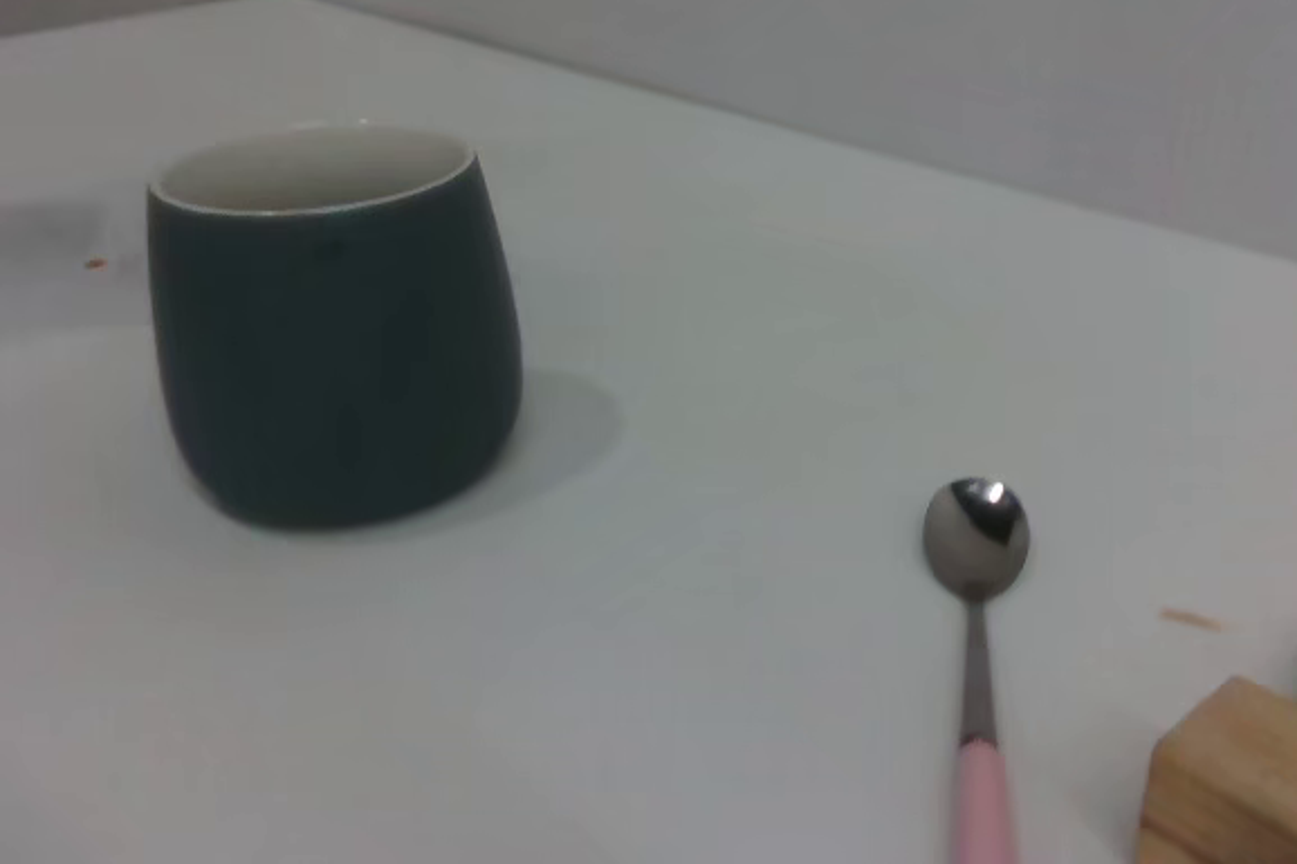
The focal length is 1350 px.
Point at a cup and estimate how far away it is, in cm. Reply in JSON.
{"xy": [339, 328], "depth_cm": 32.8}
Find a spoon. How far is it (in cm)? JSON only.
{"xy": [977, 553], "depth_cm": 32.1}
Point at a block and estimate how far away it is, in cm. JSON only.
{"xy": [1280, 775], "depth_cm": 23.0}
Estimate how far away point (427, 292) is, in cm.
33.6
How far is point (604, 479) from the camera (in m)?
0.374
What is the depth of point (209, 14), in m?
0.913
